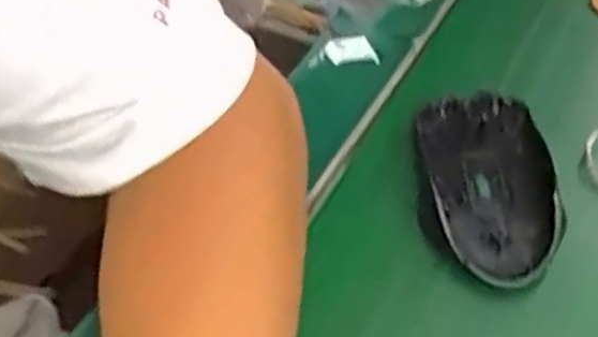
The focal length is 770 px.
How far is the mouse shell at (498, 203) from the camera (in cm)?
37.7
